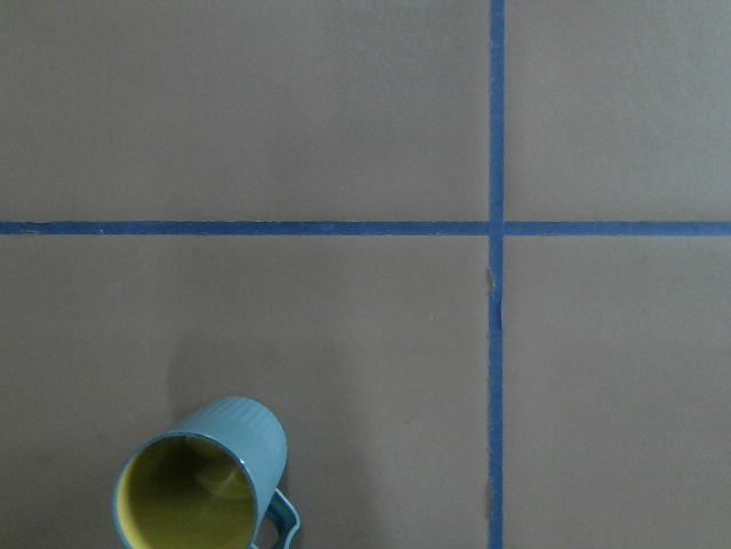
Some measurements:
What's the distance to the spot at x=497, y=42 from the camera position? 0.378 m or so.
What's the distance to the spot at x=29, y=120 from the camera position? 0.394 m or so.
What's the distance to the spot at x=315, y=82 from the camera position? 0.384 m or so.
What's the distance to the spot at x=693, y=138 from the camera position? 0.370 m or so.
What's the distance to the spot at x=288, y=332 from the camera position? 0.383 m or so.
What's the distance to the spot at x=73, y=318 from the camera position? 0.391 m or so.
